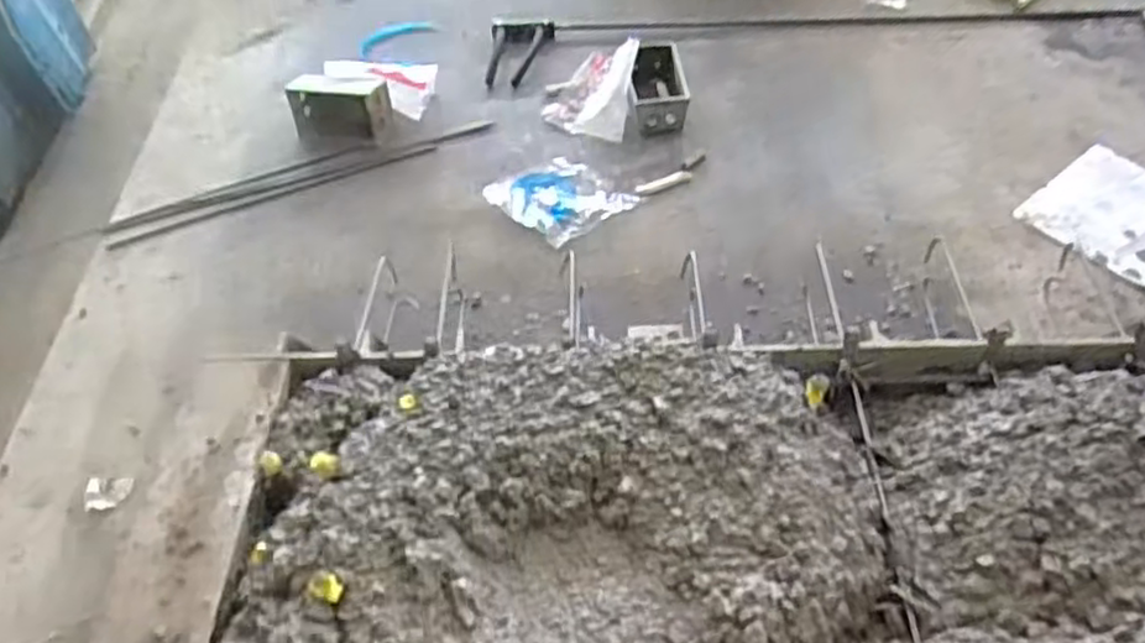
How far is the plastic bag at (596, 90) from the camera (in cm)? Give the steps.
Opposite edges: (631, 38), (611, 142)
Real size ≈ 23.5 cm
Size in the image = √((631 - 611)² + (142 - 38)²) = 106 px
Focal length ≈ 850 px
Depth = focal length × real size / size in the image = 850 × 23.5 / 106 = 188.4 cm
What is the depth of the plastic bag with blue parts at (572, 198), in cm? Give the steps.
Opposite edges: (483, 190), (641, 201)
Real size ≈ 31.9 cm
Size in the image = √((641 - 483)² + (201 - 190)²) = 158 px
Depth = focal length × real size / size in the image = 850 × 31.9 / 158 = 171.6 cm
